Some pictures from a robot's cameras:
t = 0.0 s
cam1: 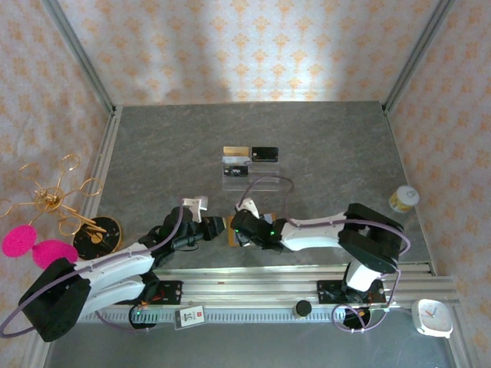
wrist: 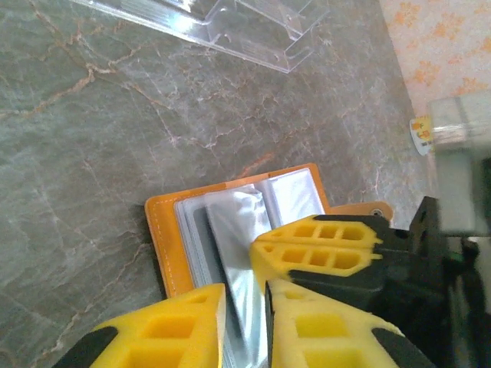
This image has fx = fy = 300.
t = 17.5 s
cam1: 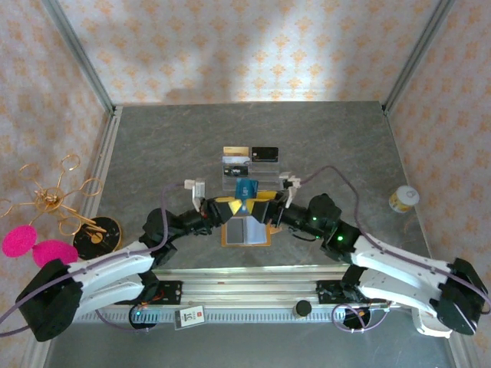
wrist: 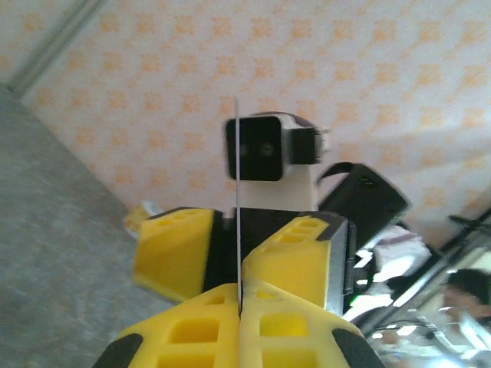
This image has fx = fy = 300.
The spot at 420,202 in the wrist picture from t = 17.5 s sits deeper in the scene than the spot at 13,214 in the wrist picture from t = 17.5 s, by 29 cm.
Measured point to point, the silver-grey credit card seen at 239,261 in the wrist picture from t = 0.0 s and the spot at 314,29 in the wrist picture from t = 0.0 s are 31 cm apart.
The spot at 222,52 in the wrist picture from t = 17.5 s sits 72 cm from the camera.
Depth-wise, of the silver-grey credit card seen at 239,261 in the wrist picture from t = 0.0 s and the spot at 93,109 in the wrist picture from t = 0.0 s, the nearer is the spot at 93,109 in the wrist picture from t = 0.0 s.
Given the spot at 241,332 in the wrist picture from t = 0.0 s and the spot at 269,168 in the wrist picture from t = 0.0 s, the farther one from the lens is the spot at 269,168 in the wrist picture from t = 0.0 s.
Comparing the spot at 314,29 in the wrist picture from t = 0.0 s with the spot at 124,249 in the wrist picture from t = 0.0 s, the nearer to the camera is the spot at 124,249 in the wrist picture from t = 0.0 s.
